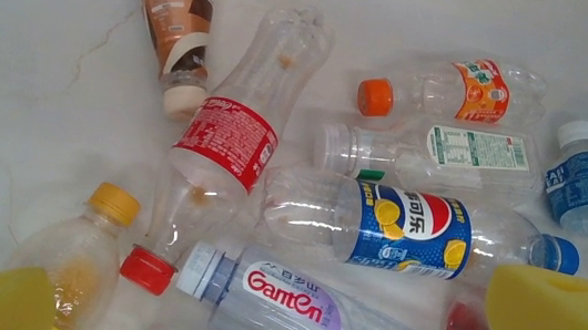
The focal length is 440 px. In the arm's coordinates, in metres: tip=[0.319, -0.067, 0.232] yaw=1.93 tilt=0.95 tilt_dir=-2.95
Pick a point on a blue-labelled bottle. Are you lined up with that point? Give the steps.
Blue-labelled bottle: at (580, 182)
Spot straight below the gripper: (202, 328)
Offset right in the picture ≈ 0.284 m
Offset up in the picture ≈ 0.101 m
Picture right, in the arm's axes = (cos(yaw), sin(yaw)) = (cos(1.93), sin(1.93)) = (-0.352, 0.936)
Picture up, in the arm's axes = (-sin(yaw), cos(yaw)) = (-0.936, -0.352)
Move = offset right · picture right + offset up · picture up = 0.284 · (-0.352, 0.936) + 0.101 · (-0.936, -0.352) = (-0.195, 0.230) m
Target = tip + move = (0.319, -0.067) + (-0.195, 0.230) = (0.124, 0.163) m
Length of the move = √((-0.195)² + 0.230²) = 0.302 m
Lined up (within 0.02 m)? 0.302 ≥ 0.02, so no
